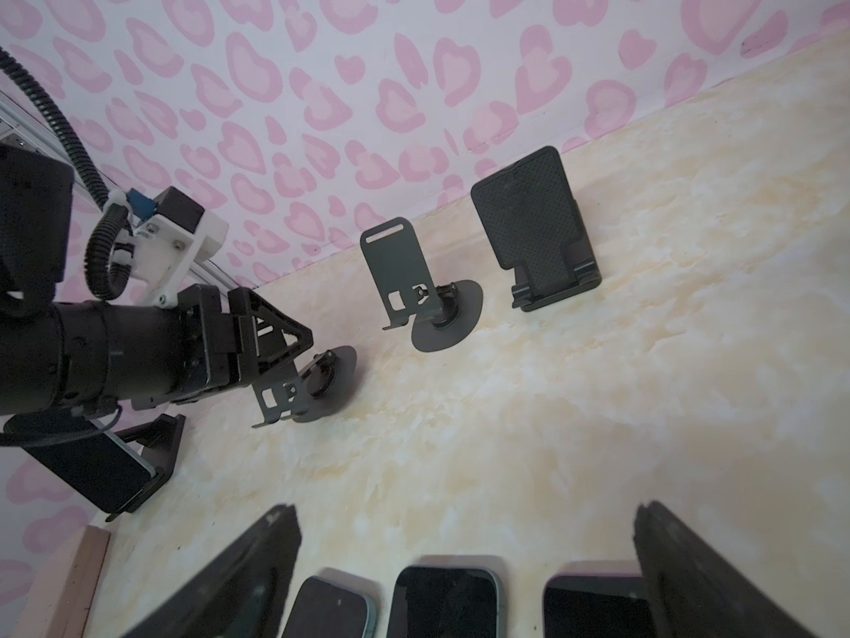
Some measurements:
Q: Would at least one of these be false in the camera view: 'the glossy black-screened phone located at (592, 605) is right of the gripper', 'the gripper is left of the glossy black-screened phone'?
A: no
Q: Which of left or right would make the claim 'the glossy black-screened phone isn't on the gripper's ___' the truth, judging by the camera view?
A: left
